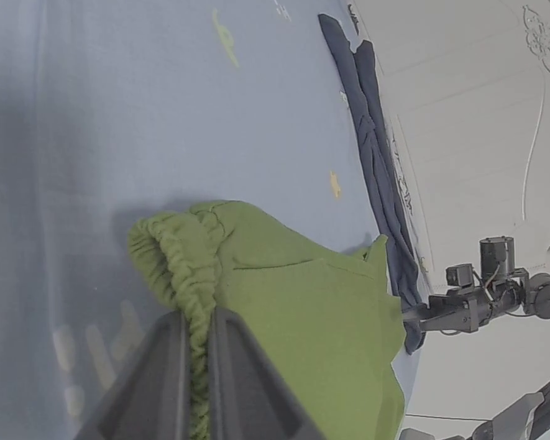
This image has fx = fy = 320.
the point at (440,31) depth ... 86.1 cm
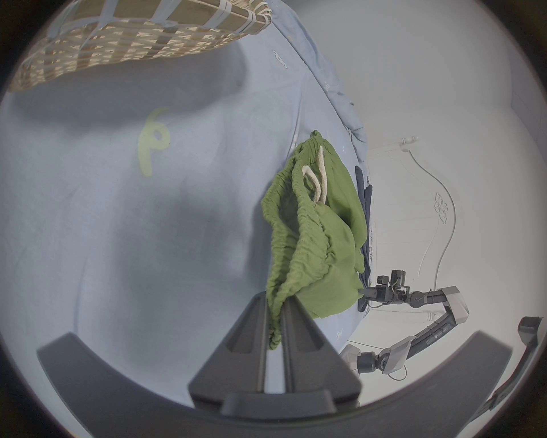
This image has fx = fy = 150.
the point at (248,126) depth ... 13.9 cm
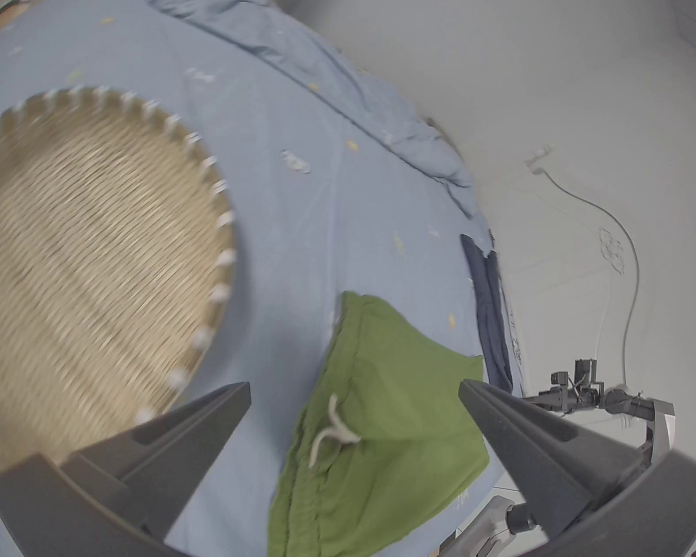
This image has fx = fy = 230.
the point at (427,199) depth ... 64.5 cm
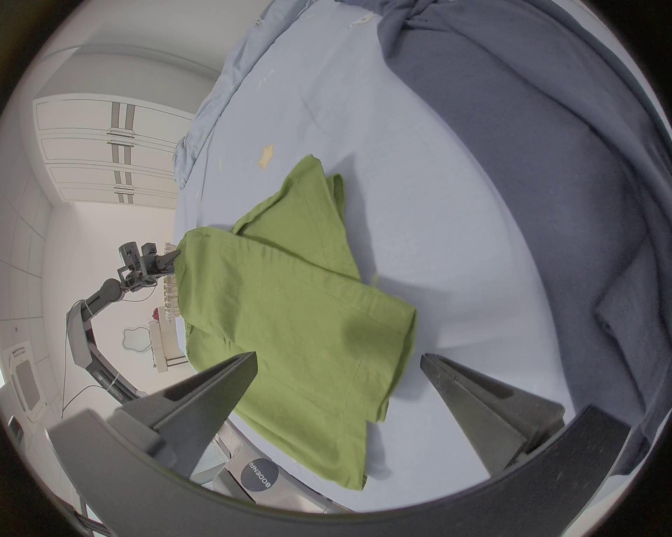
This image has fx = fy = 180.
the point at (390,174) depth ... 10.3 cm
